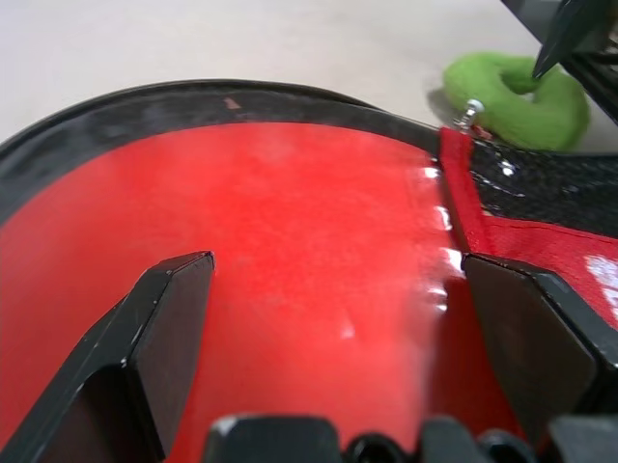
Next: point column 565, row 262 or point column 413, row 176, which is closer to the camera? point column 565, row 262
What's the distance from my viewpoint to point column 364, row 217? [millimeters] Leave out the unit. 126
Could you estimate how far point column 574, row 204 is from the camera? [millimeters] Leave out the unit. 123
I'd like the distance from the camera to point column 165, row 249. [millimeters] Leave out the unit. 113
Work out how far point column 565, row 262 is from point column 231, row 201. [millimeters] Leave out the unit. 102
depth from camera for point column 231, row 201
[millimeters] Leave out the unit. 127
